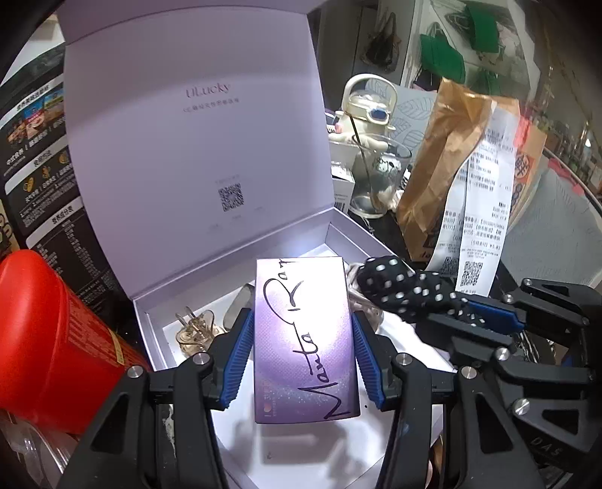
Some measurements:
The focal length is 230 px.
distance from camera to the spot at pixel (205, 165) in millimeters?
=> 153 mm.
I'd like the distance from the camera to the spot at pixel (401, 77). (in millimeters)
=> 1302 mm.
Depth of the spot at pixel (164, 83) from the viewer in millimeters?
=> 108 mm.
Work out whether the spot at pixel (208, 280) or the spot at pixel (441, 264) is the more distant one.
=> The spot at pixel (441, 264).
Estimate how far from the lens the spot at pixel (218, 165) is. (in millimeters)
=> 159 mm.
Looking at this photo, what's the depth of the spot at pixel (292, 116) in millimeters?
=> 179 mm.
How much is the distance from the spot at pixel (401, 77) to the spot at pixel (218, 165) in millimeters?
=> 1961 mm.
